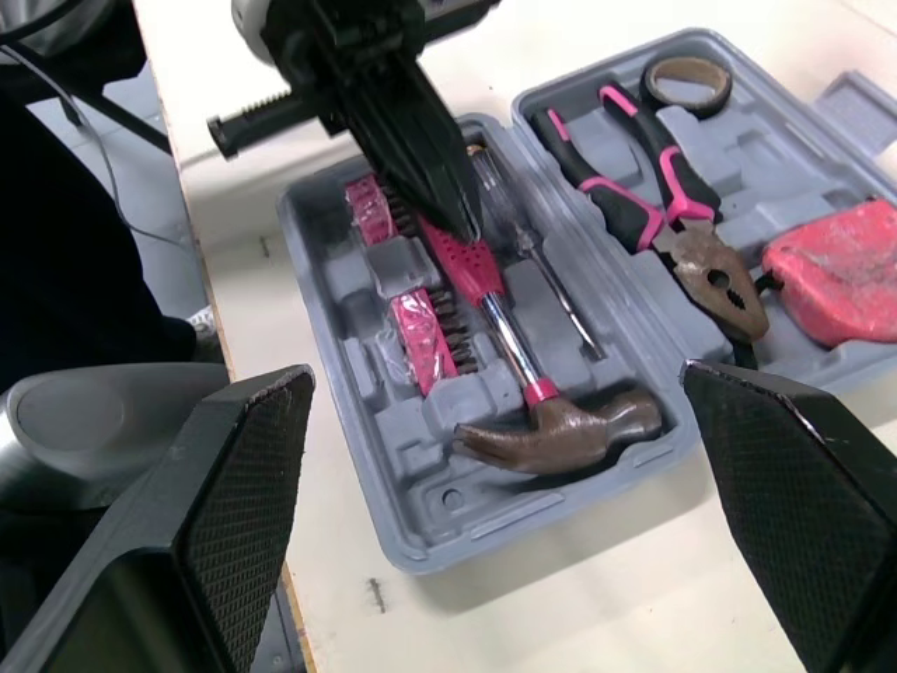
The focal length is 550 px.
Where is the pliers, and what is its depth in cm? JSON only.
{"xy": [708, 269], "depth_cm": 22.3}
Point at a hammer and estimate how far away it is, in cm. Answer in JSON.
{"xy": [568, 438], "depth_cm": 19.2}
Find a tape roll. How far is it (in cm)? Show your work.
Pixel: (702, 70)
Endpoints: (643, 76), (731, 93)
Size in pixels = sqrt((731 - 643)^2 + (93 - 76)^2) = 90 px
Real size: about 4.5 cm
Distance from the camera = focal length * real size / size in pixels = 550 * 4.5 / 90 = 27.5 cm
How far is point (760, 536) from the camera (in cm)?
7.9
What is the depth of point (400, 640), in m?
0.186
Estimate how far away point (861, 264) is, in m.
0.206
